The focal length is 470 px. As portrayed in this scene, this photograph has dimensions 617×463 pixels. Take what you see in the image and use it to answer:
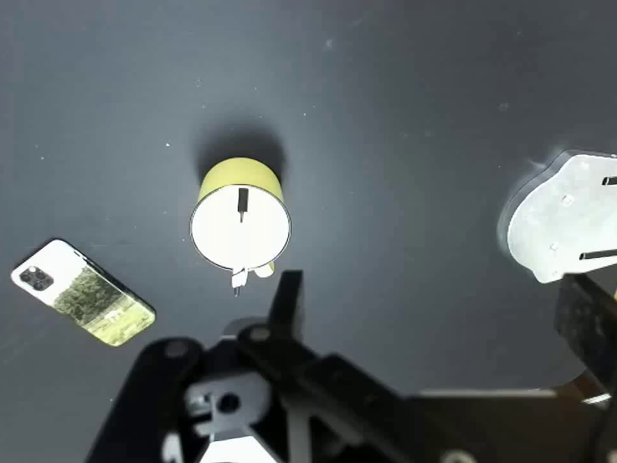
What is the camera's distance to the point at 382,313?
65.2 centimetres

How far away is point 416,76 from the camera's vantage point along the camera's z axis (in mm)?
488

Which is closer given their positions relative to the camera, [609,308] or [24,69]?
[609,308]

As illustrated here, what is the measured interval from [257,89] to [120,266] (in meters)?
0.26

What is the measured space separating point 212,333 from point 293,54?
1.205 feet

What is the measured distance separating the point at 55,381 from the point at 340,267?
0.40 m

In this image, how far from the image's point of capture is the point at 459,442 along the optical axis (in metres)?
0.07

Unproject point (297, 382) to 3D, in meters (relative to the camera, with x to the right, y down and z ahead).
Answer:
(-0.002, 0.029, 0.092)

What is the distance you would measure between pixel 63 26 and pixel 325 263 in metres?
0.36

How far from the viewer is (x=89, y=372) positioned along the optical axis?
64.0 centimetres

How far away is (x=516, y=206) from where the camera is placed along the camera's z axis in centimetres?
57.4

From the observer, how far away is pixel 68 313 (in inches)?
22.88

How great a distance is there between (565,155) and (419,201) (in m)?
0.19

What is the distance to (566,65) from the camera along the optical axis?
19.69 inches

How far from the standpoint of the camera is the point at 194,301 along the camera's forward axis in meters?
0.60

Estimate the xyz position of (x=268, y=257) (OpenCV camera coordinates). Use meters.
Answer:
(-0.039, 0.026, 0.476)

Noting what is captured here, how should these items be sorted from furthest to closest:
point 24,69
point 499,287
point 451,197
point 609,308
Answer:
point 499,287 > point 451,197 > point 24,69 > point 609,308

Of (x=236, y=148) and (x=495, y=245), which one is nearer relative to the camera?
(x=236, y=148)

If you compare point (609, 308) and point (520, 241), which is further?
point (520, 241)

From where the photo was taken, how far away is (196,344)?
0.371ft

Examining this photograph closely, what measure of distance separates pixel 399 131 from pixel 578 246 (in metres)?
0.31

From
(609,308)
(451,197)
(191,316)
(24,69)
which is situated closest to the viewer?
(609,308)

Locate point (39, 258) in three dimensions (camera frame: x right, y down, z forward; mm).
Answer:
(-293, 29, 542)
